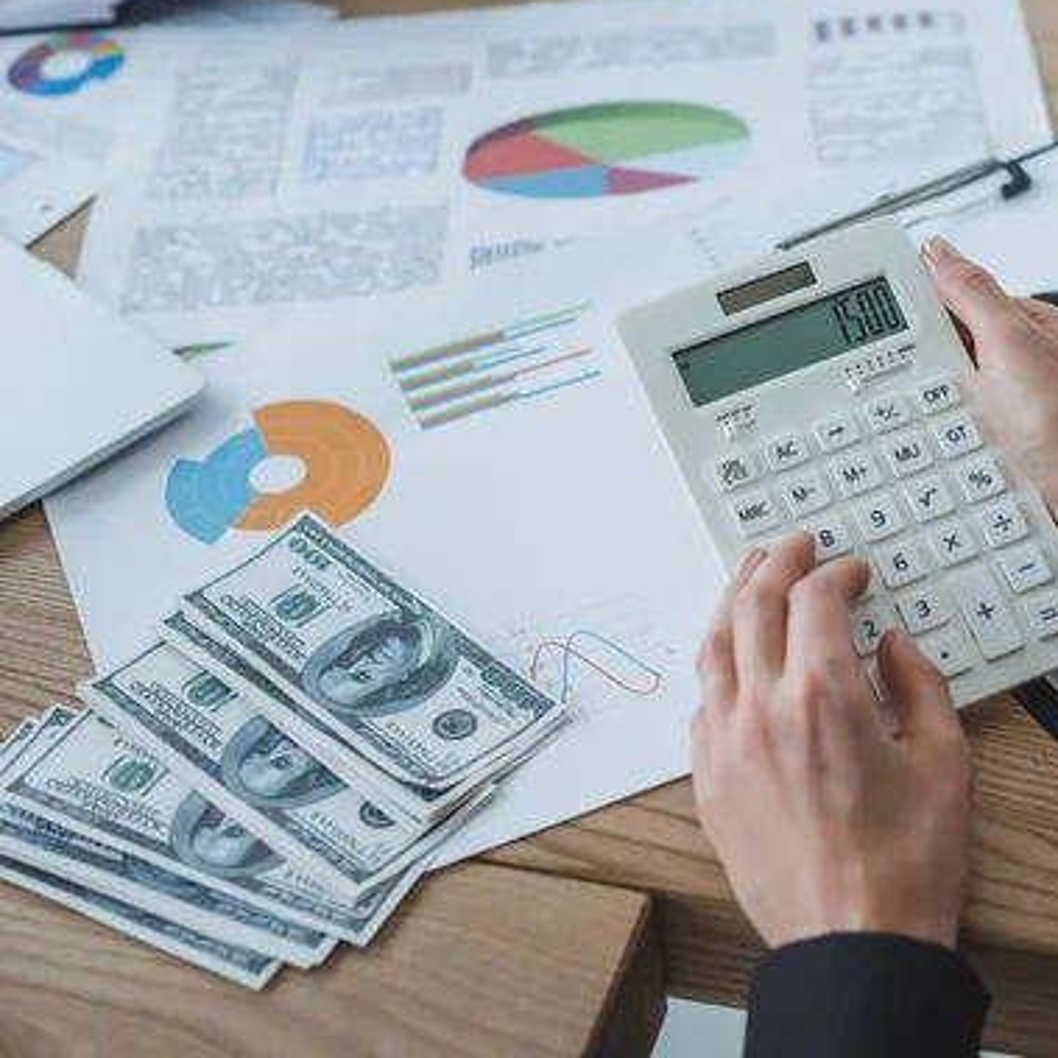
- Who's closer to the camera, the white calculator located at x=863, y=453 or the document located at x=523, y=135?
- The white calculator sits closer.
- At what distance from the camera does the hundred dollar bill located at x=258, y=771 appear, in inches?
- Roughly 42.5 inches.
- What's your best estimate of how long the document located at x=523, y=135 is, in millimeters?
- About 470 millimeters.
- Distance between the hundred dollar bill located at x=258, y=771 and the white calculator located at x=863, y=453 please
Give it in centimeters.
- Best guess: 27.3 centimeters.
